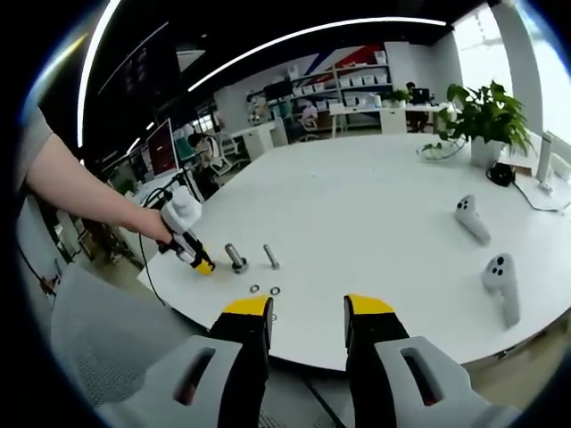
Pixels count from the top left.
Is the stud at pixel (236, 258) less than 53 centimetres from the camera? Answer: Yep
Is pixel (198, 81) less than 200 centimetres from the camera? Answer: Nope
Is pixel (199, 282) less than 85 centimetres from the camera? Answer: Yep
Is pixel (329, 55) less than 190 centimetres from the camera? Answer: Nope
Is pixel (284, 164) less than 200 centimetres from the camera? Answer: Yep
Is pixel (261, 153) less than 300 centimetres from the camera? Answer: Nope
